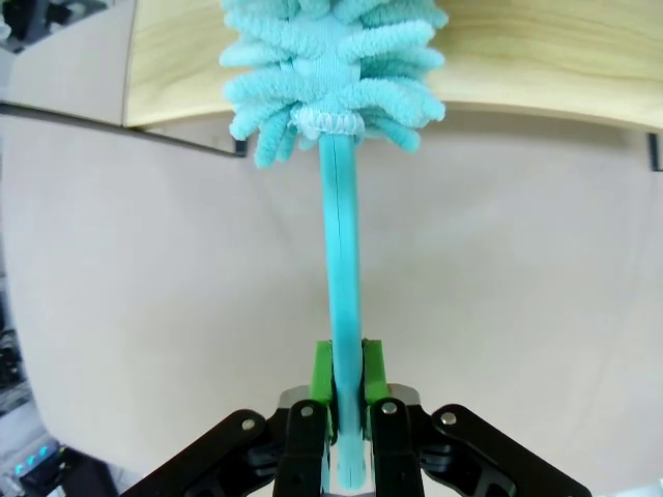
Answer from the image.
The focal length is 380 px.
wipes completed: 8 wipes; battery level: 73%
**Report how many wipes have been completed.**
8 wipes have been completed.

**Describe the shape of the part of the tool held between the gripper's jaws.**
Long, narrow and straight

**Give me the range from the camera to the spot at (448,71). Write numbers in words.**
one hundred thirty-seven millimetres

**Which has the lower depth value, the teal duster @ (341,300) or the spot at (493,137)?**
the teal duster @ (341,300)

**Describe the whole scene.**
A black gripper with green fingertips holds a teal duster by its handle, with the fluffy head over a light wooden surface. A plain pale surface fills most of the background. Some equipment with small glowing lights is partly visible at the lower left.

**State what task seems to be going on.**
The gripper seems to be dusting a light wooden surface with a fluffy duster.

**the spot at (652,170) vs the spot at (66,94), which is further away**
the spot at (66,94)

